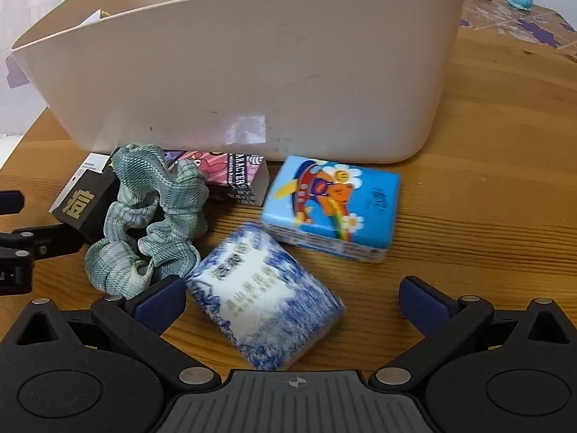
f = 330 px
I need to know whether the blue-and-white tissue pack is too wide for fingers that open to 7.5 centimeters. Is it? Answer yes or no.
No
Where is the blue-and-white tissue pack vertically in the frame compared to the beige basket at (312, 41), up or down?
Down
